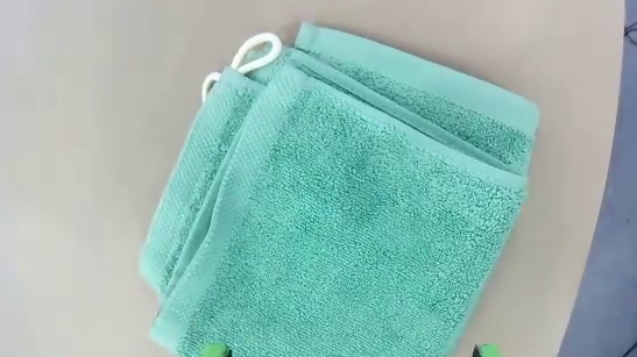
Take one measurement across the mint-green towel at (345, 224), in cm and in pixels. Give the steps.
True size ≈ 19.7 cm
Edges: (181, 155), (483, 283)
Size in the image = √((483 - 181)² + (283 - 155)²) = 328 px
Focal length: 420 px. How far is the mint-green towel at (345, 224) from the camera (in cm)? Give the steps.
Distance from the camera = focal length × true size / size in the image = 420 × 19.7 / 328 = 25.2 cm
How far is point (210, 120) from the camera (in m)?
0.234
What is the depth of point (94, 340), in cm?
31.0
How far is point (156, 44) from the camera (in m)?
0.251
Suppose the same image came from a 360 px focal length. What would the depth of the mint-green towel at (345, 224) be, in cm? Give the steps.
Distance from the camera = focal length × true size / size in the image = 360 × 19.7 / 328 = 21.6 cm
